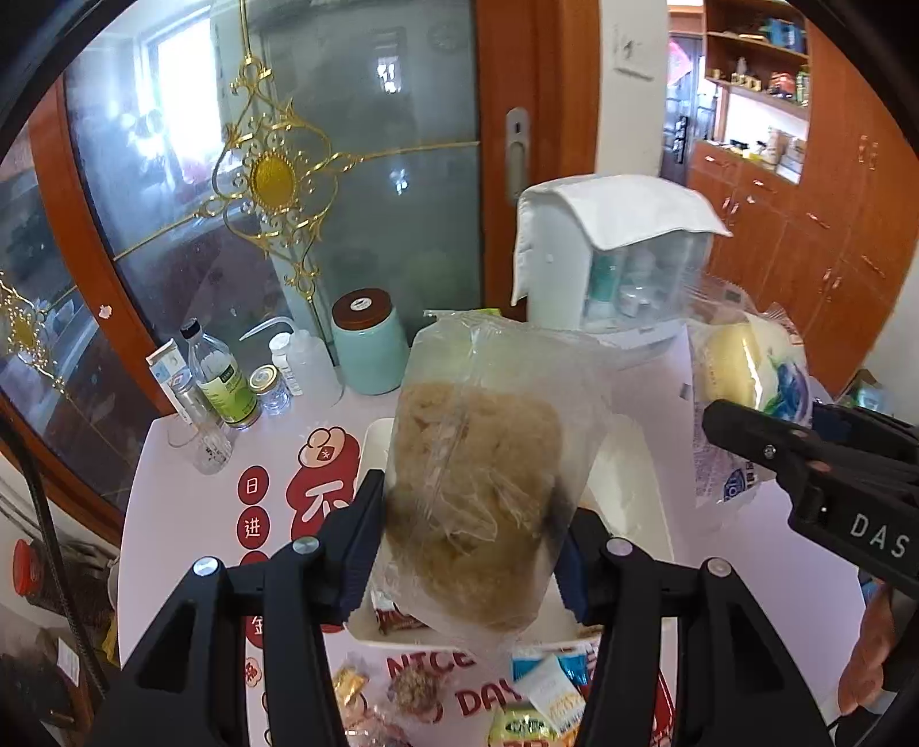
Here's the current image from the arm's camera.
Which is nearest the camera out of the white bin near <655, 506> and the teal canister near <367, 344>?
The white bin

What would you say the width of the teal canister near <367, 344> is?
10.3 cm

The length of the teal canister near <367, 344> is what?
16.2 cm

